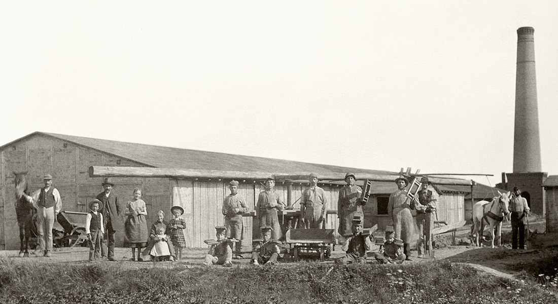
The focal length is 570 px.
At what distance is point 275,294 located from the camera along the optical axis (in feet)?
35.0

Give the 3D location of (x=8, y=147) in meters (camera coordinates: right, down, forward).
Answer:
(-10.03, -0.16, 21.23)

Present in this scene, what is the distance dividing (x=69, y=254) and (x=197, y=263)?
4854mm

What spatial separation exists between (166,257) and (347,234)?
424 cm

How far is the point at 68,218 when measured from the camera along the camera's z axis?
19234 mm

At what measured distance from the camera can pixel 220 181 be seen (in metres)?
19.6

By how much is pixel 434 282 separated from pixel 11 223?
1570 cm

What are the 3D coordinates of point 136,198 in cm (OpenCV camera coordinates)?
(-341, 112, 1369)

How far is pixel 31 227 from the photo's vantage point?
14.7 m

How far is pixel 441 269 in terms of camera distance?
11414 millimetres

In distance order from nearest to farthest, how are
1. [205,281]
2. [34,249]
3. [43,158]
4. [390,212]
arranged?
[205,281], [390,212], [34,249], [43,158]

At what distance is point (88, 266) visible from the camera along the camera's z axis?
454 inches

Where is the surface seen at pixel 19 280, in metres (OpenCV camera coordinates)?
(-5.10, 2.52, 11.25)

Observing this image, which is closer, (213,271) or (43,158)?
(213,271)

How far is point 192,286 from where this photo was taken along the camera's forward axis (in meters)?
10.7

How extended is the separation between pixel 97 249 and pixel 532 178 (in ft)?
108

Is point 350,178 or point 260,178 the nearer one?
point 350,178

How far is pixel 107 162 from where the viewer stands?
1941cm

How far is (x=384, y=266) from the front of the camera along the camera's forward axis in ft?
37.6

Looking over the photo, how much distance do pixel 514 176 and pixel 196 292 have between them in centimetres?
3340

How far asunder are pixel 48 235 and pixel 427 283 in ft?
30.7

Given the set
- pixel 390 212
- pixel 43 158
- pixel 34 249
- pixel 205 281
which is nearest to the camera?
pixel 205 281
